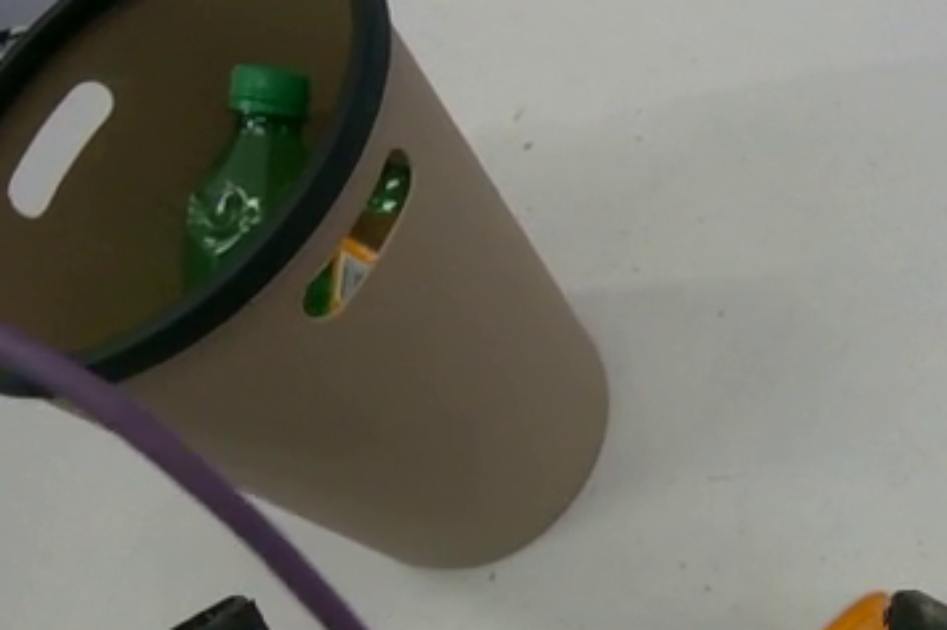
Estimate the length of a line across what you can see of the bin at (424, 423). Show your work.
True span ≈ 28.4 cm
Opposite edges: (15, 46), (606, 395)
Apparent span = √((606 − 15)² + (395 − 46)²) = 686 px
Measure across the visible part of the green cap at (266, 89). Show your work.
True span ≈ 3.0 cm
Opposite edges: (229, 85), (309, 95)
Apparent span = √((309 − 229)² + (95 − 85)²) = 81 px
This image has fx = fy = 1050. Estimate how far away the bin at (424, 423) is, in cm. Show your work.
Distance from the camera = focal length × true span ÷ apparent span = 1050 × 28.4 ÷ 686 = 43.5 cm
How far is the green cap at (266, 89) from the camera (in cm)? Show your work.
Distance from the camera = focal length × true span ÷ apparent span = 1050 × 3.0 ÷ 81 = 38.9 cm
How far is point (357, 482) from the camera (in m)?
0.409
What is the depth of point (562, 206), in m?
0.592
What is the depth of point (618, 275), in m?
0.557
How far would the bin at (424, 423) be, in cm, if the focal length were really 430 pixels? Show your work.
Distance from the camera = focal length × true span ÷ apparent span = 430 × 28.4 ÷ 686 = 17.8 cm
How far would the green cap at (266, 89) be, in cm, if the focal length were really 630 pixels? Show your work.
Distance from the camera = focal length × true span ÷ apparent span = 630 × 3.0 ÷ 81 = 23.3 cm
